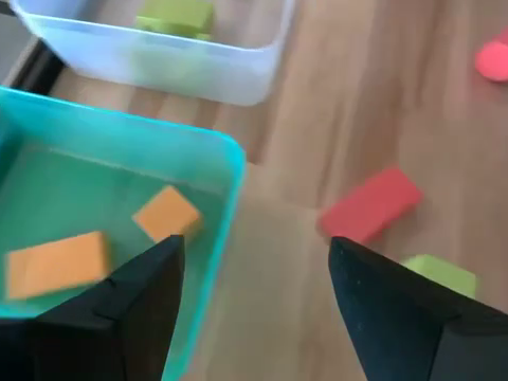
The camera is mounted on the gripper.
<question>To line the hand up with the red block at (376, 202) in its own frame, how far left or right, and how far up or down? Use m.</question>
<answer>right: 0.080 m, then down: 0.024 m</answer>
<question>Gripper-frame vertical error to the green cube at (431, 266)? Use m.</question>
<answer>down: 0.045 m</answer>
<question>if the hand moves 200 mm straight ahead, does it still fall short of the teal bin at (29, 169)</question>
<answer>no</answer>
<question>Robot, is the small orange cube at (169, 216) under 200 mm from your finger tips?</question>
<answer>yes</answer>
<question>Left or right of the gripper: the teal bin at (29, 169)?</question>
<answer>left</answer>
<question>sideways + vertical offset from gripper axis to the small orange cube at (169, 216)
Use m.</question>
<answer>left: 0.048 m, then down: 0.028 m</answer>
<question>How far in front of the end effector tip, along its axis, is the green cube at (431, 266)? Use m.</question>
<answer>around 0.065 m</answer>
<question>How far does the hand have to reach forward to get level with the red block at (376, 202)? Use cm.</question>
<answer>around 10.5 cm</answer>
